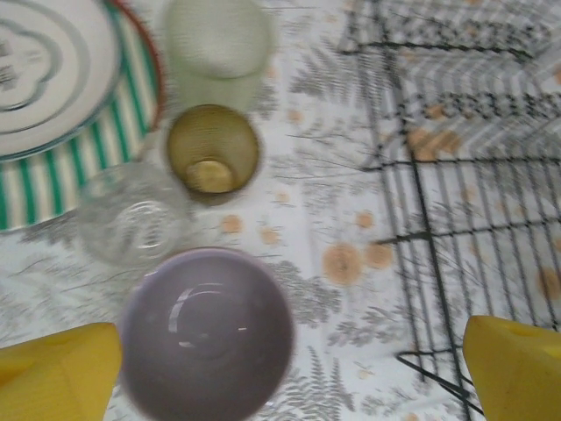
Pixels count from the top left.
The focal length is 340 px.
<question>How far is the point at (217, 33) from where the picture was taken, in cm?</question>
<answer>Approximately 24.4 cm</answer>
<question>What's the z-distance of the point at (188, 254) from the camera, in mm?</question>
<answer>Approximately 232 mm</answer>
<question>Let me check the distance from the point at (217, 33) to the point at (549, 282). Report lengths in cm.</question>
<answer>Approximately 44.4 cm</answer>
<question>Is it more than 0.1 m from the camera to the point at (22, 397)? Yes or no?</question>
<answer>No</answer>
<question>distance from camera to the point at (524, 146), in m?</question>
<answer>Approximately 0.437 m</answer>
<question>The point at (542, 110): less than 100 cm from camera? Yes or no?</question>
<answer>Yes</answer>
